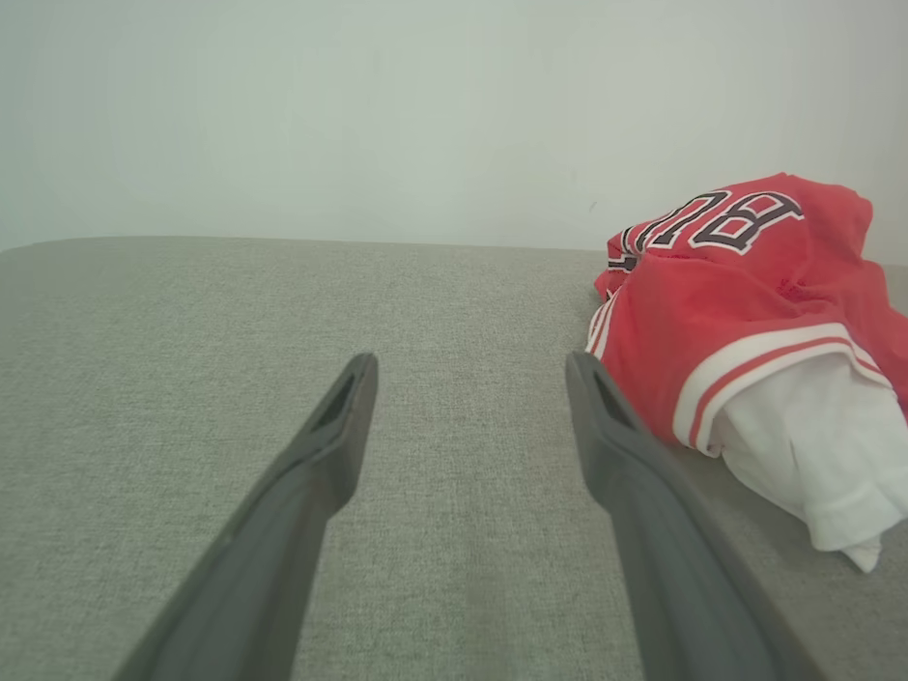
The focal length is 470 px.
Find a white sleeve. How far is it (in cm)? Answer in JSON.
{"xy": [824, 452], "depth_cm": 17.1}
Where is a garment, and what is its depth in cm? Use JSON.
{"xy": [772, 368], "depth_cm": 16.9}
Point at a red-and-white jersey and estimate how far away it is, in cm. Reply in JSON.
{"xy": [742, 291], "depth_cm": 19.0}
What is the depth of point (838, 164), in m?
0.59
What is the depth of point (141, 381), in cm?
23.7
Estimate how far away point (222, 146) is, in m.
0.51
